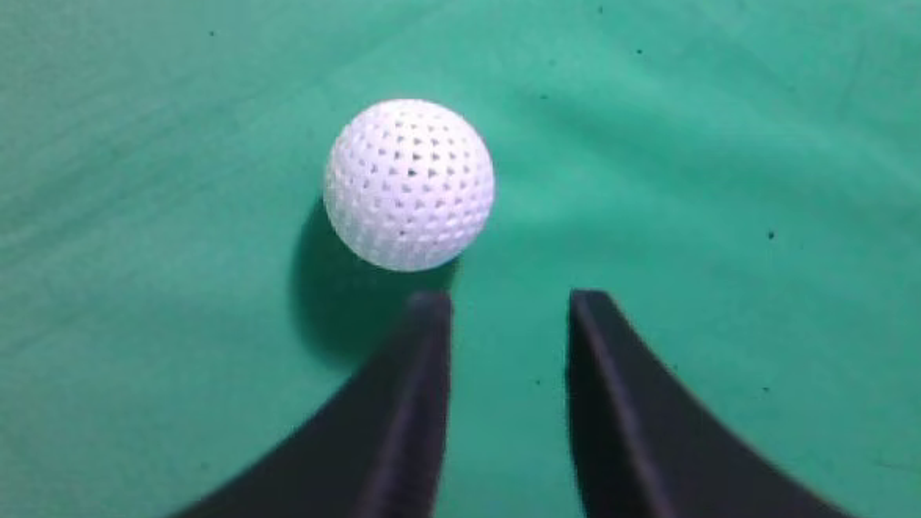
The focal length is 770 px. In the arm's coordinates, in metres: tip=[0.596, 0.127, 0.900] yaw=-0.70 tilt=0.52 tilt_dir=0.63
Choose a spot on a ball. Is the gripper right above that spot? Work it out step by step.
Ball: pixel (410, 184)
Going straight down, the gripper lands at: (468, 310)
Offset right in the image ≈ -0.017 m
Offset up in the image ≈ 0.029 m
Image right, in the arm's axes = (cos(yaw), sin(yaw)) = (cos(-0.70), sin(-0.70)) = (0.765, -0.644)
Image up, in the arm's axes = (-sin(yaw), cos(yaw)) = (0.644, 0.765)
Move = offset right · image right + offset up · image up = -0.017 · (0.765, -0.644) + 0.029 · (0.644, 0.765) = (0.006, 0.033) m
New position = tip + move = (0.596, 0.127) + (0.006, 0.033) = (0.602, 0.160) m
Length of the move = √(0.006² + 0.033²) = 0.034 m
Lined up (within 0.02 m)? 0.034 ≥ 0.02, so no
